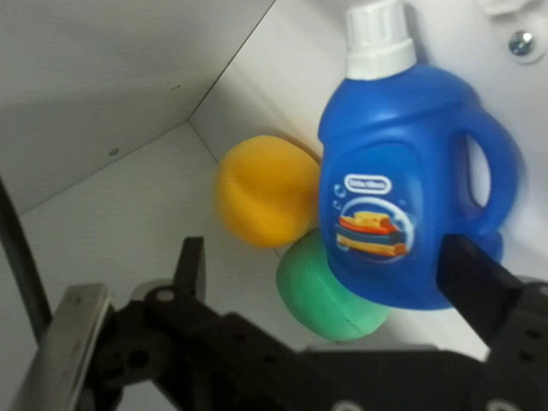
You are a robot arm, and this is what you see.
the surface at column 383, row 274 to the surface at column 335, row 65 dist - 0.098 metres
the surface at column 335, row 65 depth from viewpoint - 0.203 metres
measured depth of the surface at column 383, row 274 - 0.177 metres
